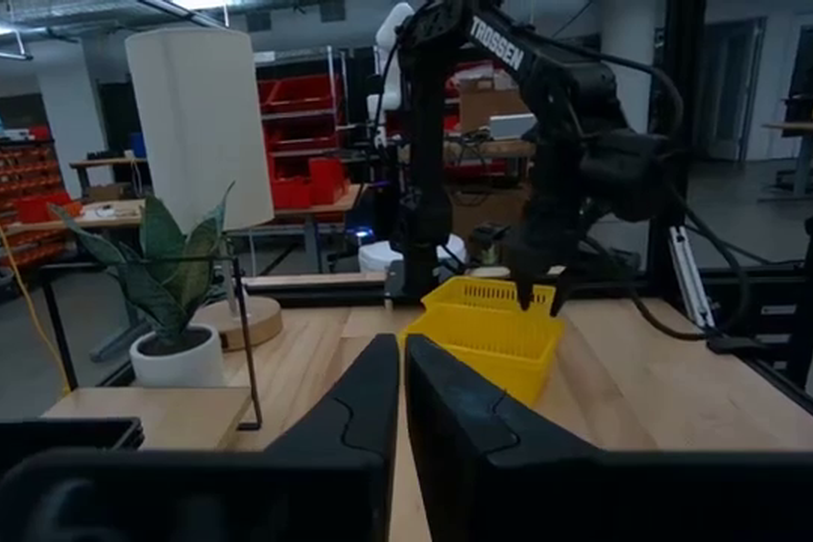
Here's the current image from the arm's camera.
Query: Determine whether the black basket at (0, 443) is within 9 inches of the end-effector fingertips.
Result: no
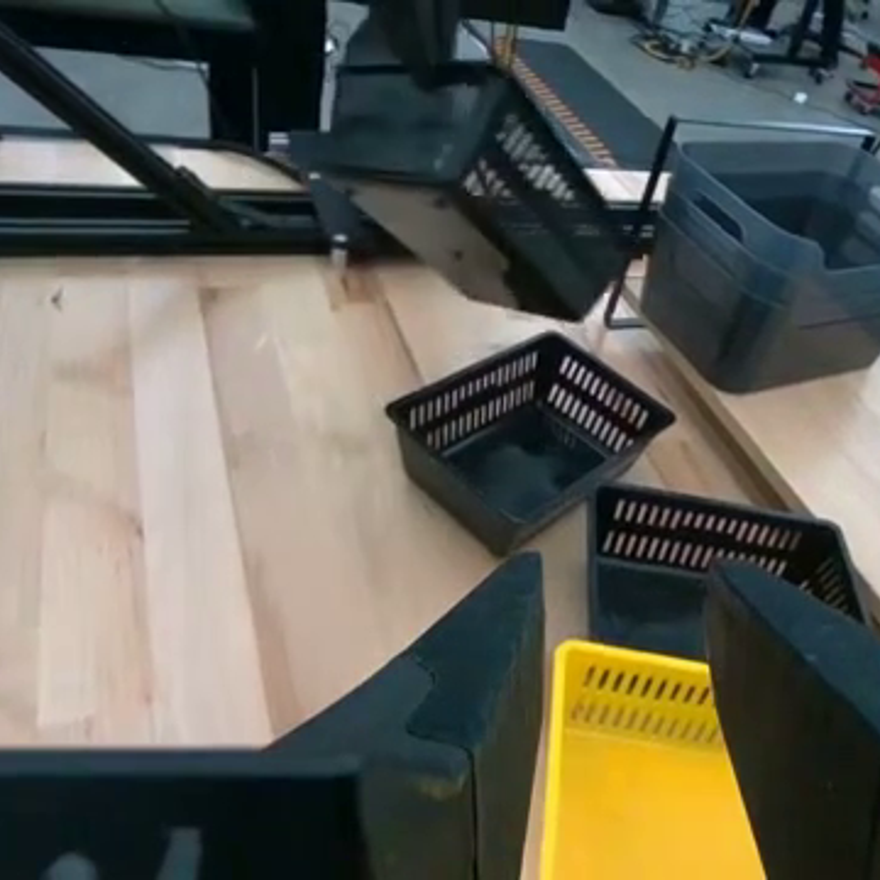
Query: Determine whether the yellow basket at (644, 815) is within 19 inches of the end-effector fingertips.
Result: yes
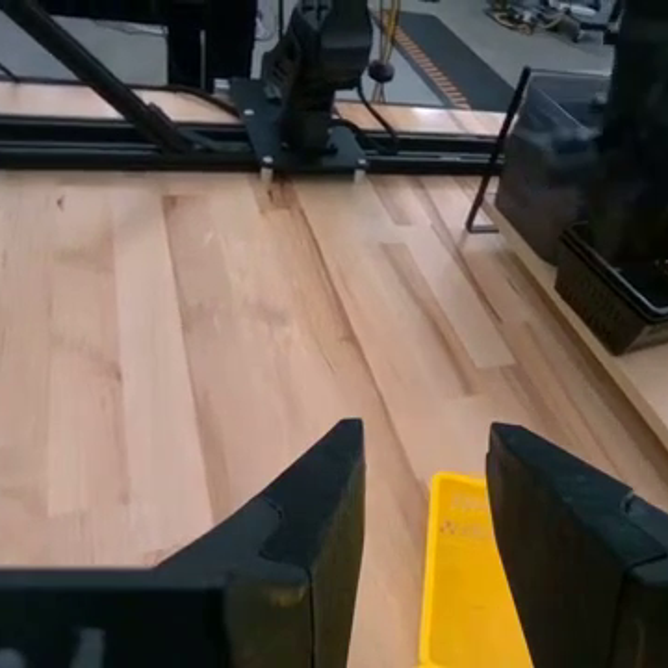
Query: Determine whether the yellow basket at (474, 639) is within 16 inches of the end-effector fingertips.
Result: yes
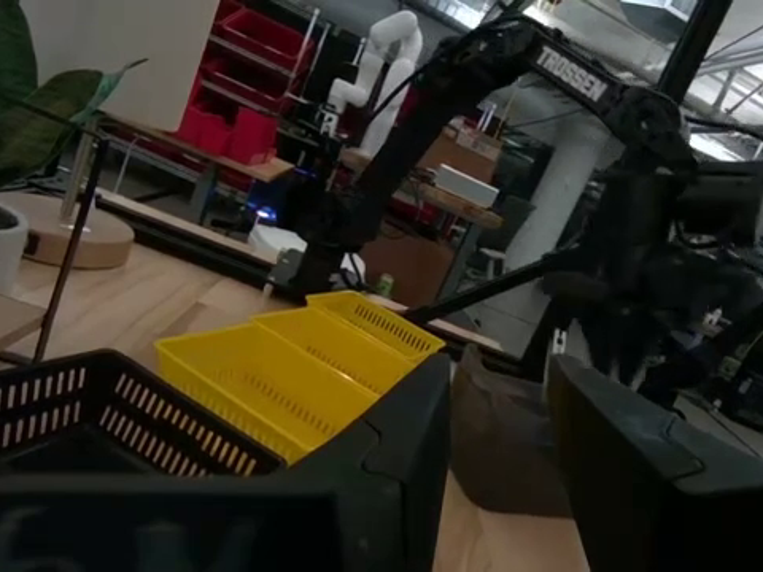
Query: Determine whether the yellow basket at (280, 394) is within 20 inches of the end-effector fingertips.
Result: yes
